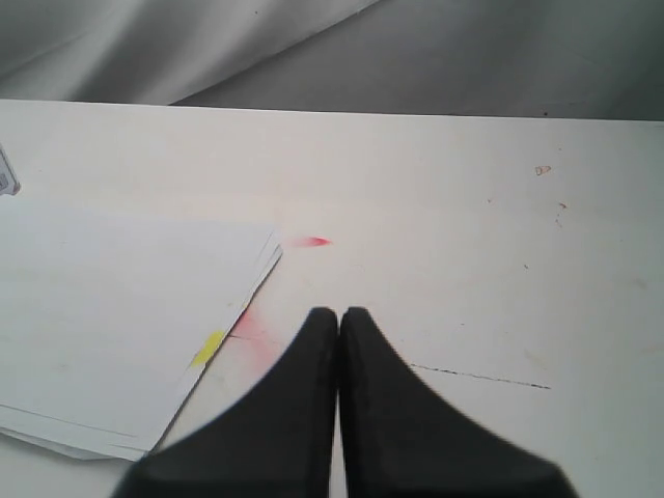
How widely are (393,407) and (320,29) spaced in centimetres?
88.5

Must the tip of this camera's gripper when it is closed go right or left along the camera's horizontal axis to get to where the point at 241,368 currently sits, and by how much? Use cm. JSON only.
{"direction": "left", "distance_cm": 6.1}

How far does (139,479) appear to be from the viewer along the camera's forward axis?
0.052 metres

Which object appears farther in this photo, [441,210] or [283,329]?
[441,210]

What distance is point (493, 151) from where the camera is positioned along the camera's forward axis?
55.3cm

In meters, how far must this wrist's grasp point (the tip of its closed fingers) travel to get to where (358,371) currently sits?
0.035

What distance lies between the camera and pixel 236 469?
54mm

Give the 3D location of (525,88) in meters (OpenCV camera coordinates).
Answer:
(0.327, -0.234, 0.867)

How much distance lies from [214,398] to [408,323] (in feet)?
0.452

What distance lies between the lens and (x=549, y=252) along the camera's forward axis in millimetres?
407

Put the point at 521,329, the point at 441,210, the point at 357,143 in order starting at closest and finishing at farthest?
1. the point at 521,329
2. the point at 441,210
3. the point at 357,143

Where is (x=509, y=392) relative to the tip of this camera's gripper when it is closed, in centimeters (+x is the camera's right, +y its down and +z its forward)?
(10.4, 6.4, 18.4)

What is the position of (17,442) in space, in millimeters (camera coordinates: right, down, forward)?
(-184, 126, 302)

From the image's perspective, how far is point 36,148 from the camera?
0.658m

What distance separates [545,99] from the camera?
869 millimetres

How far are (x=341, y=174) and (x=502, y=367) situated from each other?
0.919 feet

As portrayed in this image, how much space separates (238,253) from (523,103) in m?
0.649

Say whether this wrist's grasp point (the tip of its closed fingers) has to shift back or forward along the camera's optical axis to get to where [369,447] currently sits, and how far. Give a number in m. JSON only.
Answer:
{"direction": "back", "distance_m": 0.058}

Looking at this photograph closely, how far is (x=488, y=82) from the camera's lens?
87.4 centimetres

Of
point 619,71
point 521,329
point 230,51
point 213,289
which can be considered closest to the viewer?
point 521,329

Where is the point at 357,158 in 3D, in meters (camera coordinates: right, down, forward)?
(0.029, -0.078, 0.568)

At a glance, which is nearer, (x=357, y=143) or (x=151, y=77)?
(x=357, y=143)

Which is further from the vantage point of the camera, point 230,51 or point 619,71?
point 230,51

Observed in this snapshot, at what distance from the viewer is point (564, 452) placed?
0.893 ft

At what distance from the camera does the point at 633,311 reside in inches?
13.77

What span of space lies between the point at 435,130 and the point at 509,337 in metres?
0.329

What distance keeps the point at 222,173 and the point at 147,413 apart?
1.008 ft
